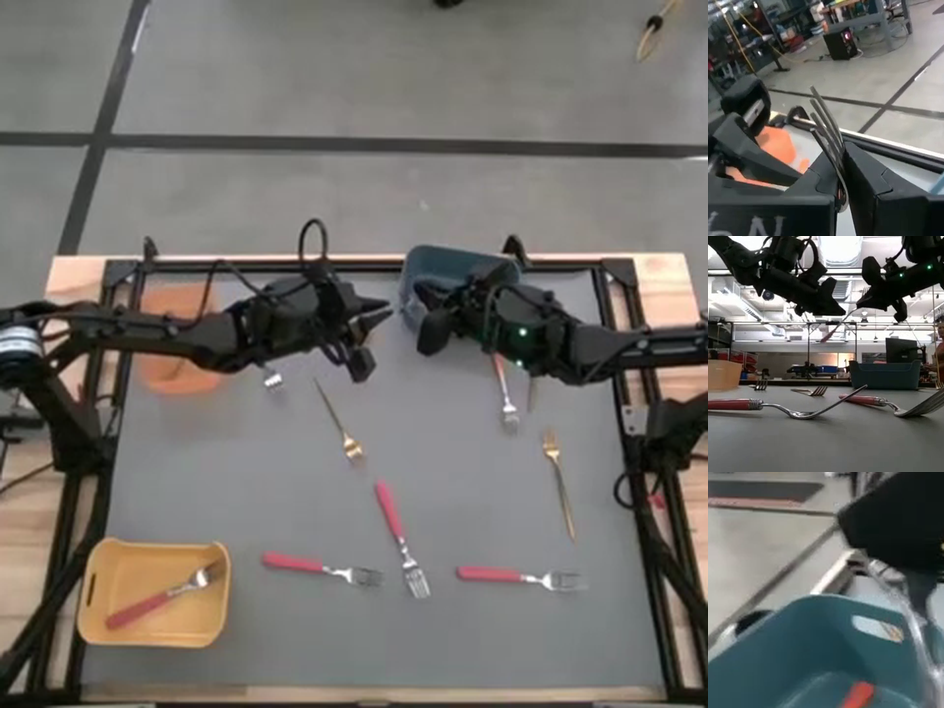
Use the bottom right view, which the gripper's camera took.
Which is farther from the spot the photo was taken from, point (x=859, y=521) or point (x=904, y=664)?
Point (x=904, y=664).
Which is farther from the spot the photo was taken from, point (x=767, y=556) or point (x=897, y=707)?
Point (x=767, y=556).
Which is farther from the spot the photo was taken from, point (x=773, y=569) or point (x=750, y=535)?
Point (x=750, y=535).
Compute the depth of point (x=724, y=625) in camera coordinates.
2.10 m.
